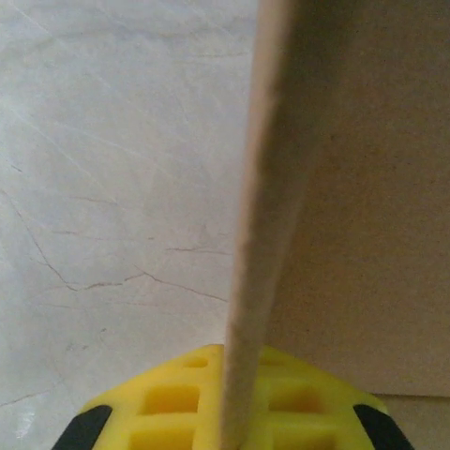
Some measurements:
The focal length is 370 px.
1. In 3D, how far are the fingertips from the plain brown cardboard paper box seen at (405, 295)?
around 9.4 centimetres
